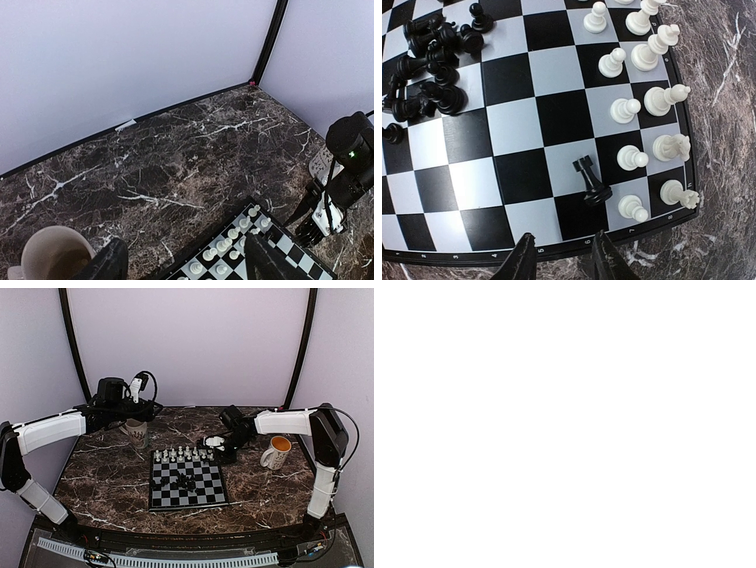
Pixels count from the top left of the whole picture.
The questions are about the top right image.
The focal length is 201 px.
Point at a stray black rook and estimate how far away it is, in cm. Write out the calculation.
Location: (590, 181)
Edges: (581, 157), (601, 202)
Size in pixels = √((601 - 581)² + (202 - 157)²) = 49 px
Actual size ≈ 2.9 cm
Depth = focal length · actual size / size in pixels = 201 · 2.9 / 49 = 11.9 cm
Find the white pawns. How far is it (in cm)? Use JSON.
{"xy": [632, 157], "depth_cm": 10.7}
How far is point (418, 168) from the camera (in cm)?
11.4
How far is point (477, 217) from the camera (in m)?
0.12
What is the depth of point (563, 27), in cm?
12.3
